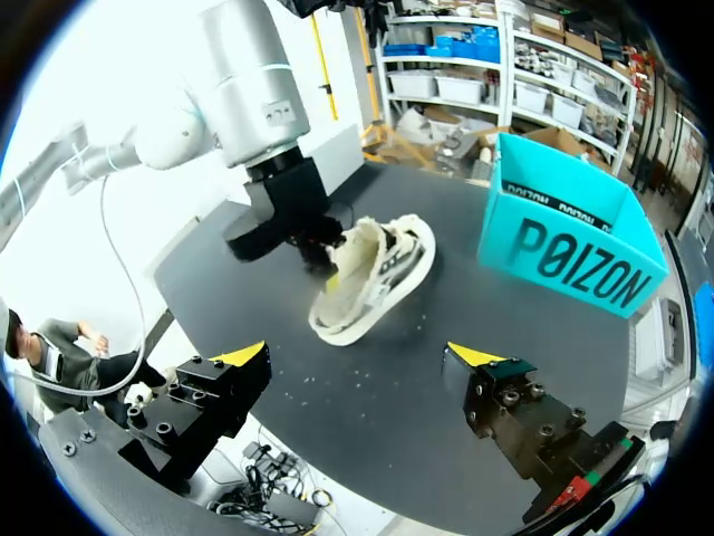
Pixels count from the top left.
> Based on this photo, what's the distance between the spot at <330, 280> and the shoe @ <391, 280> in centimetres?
8.8 centimetres
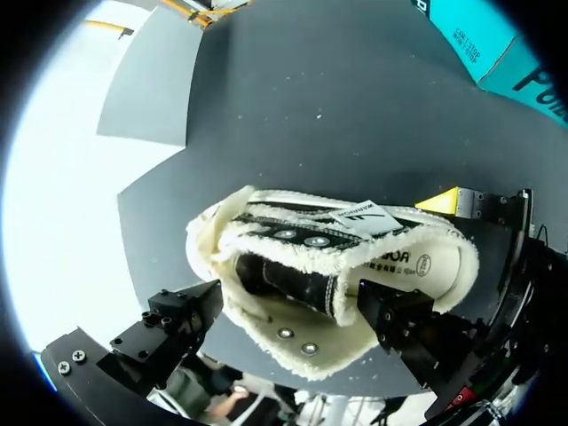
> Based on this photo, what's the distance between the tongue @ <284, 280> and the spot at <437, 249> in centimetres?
11.4 centimetres
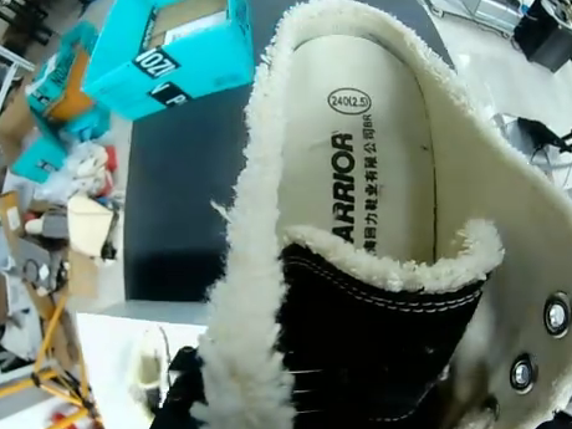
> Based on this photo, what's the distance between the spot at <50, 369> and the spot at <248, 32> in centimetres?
231.1 centimetres
